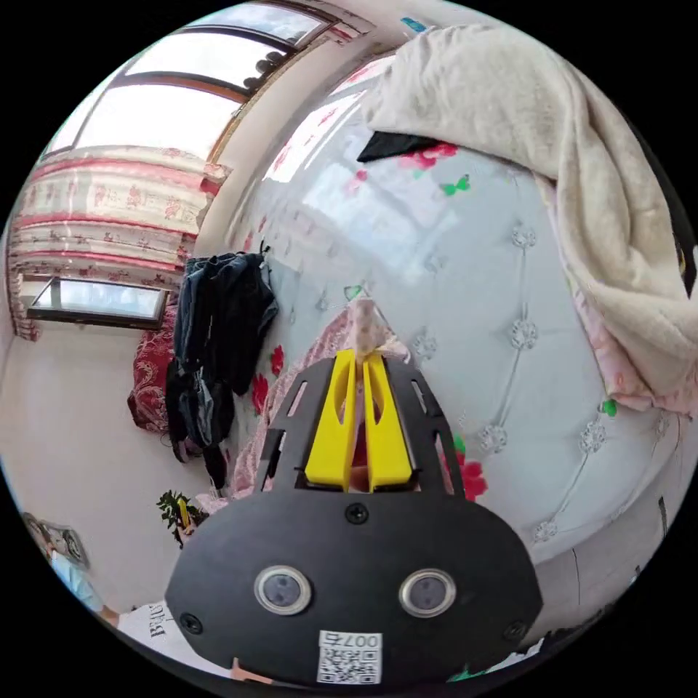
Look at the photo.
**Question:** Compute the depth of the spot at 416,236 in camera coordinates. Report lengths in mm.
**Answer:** The depth at the spot at 416,236 is 257 millimetres.

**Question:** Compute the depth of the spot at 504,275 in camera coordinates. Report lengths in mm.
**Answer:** The depth at the spot at 504,275 is 178 millimetres.

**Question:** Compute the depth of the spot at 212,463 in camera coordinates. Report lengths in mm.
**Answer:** The depth at the spot at 212,463 is 948 millimetres.

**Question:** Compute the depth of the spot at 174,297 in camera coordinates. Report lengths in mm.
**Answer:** The depth at the spot at 174,297 is 1360 millimetres.

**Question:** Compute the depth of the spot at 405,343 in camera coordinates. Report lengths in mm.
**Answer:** The depth at the spot at 405,343 is 265 millimetres.

